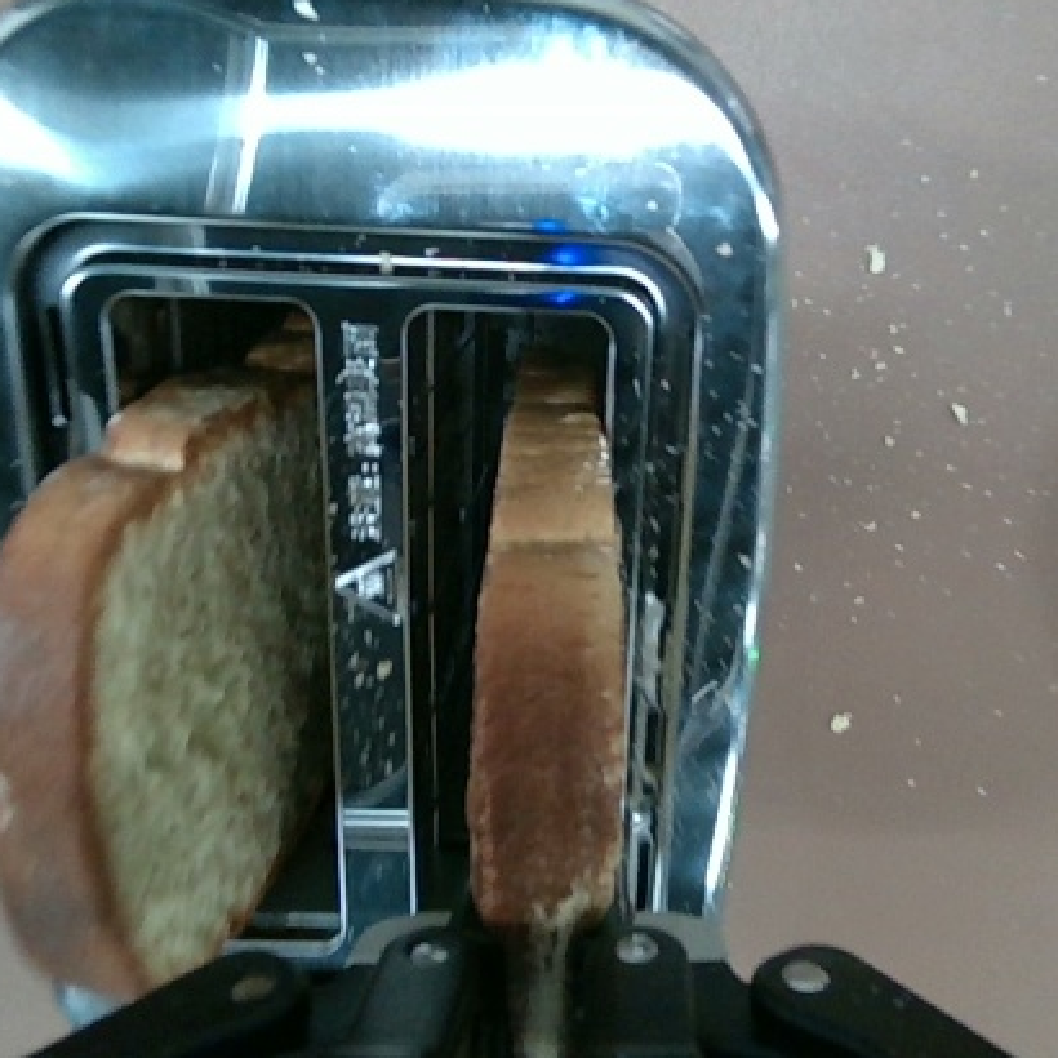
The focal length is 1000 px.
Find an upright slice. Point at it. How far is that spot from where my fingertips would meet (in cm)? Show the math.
Where the fingertips would meet: pixel (552, 871), depth ≈ 16.4 cm
Upright slice: pixel (553, 687), depth ≈ 11.3 cm
Forward = object depth - fingertip depth = 11.3 - 16.4 = -5.1 cm
Right of the fingertips ≈ 0.3 cm
Down from the fingertips ≈ -4.0 cm
Distance = √(forward² + right² + down²) = √((-5.1)² + 0.3² + (-4.0)²) = 6.5 cm
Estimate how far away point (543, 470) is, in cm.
15.2
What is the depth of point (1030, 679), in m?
0.405
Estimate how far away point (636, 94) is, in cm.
16.2
